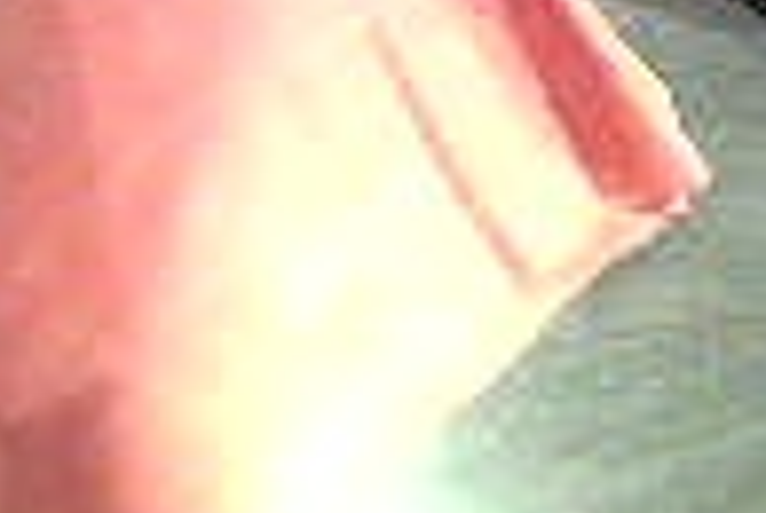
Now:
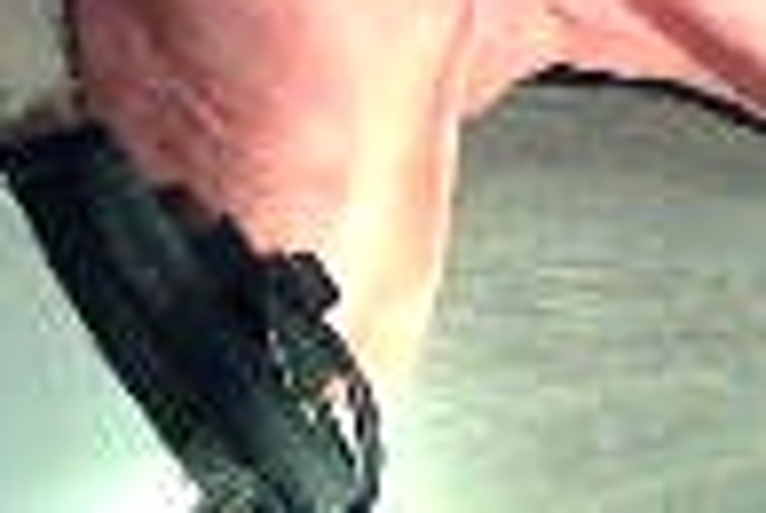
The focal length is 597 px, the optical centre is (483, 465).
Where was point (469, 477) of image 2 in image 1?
out of view
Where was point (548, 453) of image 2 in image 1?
out of view
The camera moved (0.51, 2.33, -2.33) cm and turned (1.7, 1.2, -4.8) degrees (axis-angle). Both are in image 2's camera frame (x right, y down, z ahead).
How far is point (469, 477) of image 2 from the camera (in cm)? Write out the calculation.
Same point in image 1: out of view, so can't triangulate
Depth ≈ 15.8 cm
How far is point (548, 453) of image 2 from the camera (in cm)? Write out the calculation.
Same point in image 1: out of view, so can't triangulate
Depth ≈ 16.8 cm
